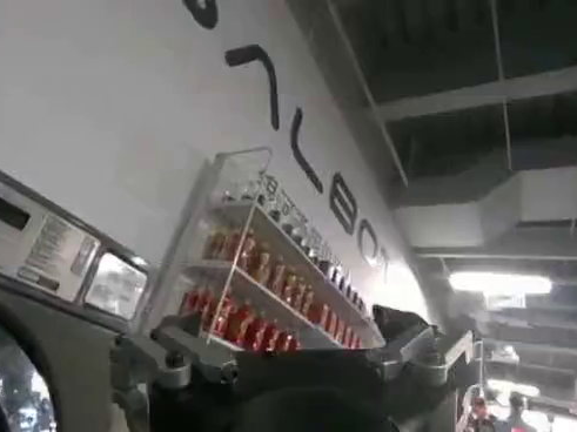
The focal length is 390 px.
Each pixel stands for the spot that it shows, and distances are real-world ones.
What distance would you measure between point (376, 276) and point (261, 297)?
8.242 feet

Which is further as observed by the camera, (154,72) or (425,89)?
(425,89)

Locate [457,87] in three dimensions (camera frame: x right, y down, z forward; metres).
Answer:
(1.443, -1.096, 3.390)

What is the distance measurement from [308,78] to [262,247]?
1714mm

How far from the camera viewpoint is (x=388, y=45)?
12.546 ft

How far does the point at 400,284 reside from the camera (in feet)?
16.238

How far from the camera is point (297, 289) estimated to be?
7.638ft

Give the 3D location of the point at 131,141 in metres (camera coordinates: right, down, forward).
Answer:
(-0.697, -0.329, 1.695)

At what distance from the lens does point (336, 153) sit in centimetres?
350.2

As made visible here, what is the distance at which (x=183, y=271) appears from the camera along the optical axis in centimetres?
186.1

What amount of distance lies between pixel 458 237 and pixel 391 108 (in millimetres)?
1965

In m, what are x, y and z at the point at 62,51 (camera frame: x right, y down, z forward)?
(-0.862, -0.630, 1.451)

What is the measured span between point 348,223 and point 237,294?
194.0 centimetres

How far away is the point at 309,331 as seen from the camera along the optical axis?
240.3cm

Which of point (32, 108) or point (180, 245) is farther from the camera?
point (180, 245)

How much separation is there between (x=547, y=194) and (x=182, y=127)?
156.18 inches

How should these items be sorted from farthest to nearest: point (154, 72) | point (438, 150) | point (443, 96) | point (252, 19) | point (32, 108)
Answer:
point (438, 150) → point (443, 96) → point (252, 19) → point (154, 72) → point (32, 108)

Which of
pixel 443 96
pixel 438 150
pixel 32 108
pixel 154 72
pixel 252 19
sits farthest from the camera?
pixel 438 150

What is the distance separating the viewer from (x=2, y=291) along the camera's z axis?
0.507m

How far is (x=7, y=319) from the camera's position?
512mm

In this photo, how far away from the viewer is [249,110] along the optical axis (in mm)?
2450

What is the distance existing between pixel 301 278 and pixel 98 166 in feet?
4.292

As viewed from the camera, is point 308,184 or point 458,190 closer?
point 308,184
